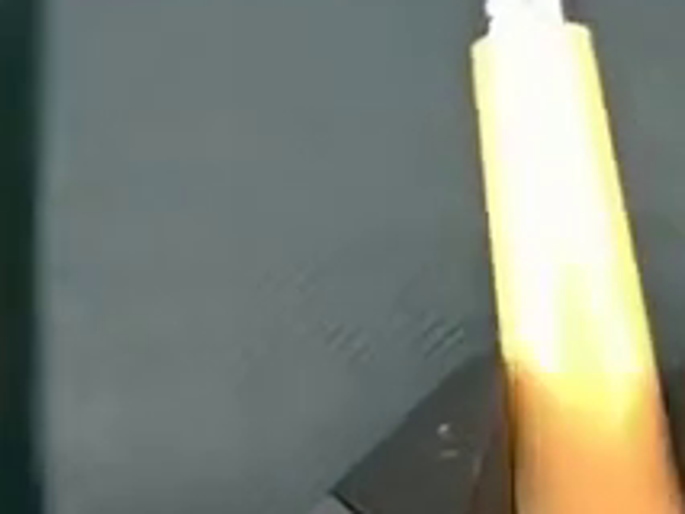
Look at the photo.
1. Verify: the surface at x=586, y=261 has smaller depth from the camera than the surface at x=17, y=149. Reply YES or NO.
YES
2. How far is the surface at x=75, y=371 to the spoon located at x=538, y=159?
60 mm
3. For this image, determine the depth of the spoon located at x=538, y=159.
116 mm
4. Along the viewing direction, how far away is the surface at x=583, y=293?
110 mm
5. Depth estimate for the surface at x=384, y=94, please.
130 mm
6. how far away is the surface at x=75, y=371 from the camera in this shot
129 mm
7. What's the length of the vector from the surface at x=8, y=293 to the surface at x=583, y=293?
67 mm
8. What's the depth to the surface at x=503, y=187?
118 mm
